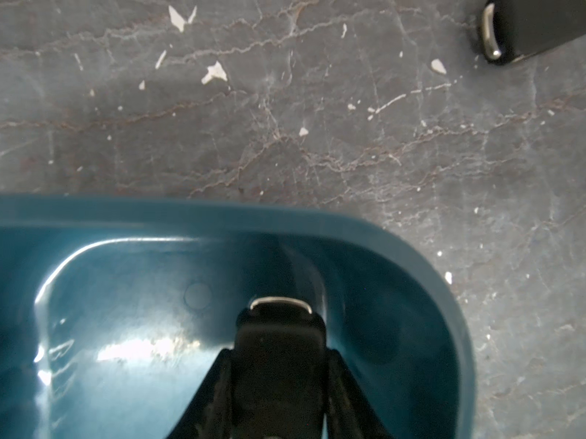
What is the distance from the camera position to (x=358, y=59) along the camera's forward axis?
120 millimetres

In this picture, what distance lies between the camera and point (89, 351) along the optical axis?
0.344 ft

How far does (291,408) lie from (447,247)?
115 millimetres

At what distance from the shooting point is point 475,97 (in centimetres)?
13.5

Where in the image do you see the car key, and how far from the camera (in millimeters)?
(281, 330), 81 millimeters

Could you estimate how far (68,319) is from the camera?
10.1cm

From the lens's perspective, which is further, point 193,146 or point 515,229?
point 515,229

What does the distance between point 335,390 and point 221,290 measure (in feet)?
0.207

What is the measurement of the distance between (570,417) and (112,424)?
0.280 meters

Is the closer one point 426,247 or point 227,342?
point 227,342

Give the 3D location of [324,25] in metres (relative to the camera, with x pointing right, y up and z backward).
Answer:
(0.014, 0.084, -0.115)

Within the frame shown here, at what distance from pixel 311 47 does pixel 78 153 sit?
11.1 cm

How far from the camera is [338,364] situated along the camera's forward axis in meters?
0.083

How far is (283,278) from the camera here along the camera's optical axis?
4.68 inches

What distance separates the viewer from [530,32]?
4.77 inches

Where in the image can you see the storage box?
(399, 293)

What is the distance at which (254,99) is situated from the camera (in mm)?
112

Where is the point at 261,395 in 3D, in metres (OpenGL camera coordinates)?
(-0.010, -0.052, -0.077)

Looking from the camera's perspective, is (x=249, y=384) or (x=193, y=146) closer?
(x=249, y=384)
